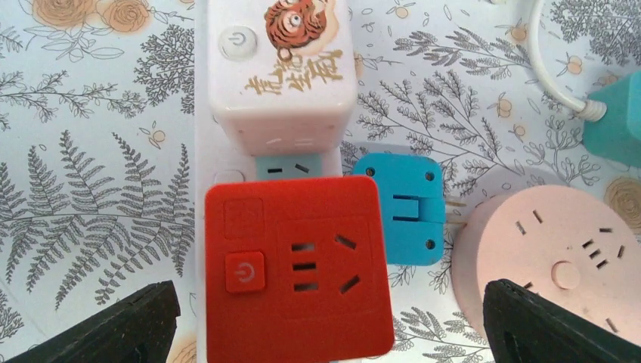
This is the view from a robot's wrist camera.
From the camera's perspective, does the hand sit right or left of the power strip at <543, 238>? left
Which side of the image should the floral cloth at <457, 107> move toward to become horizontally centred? left
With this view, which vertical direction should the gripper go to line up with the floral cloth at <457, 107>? up
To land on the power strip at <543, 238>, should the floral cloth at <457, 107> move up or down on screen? down
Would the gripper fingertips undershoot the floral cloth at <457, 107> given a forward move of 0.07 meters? yes
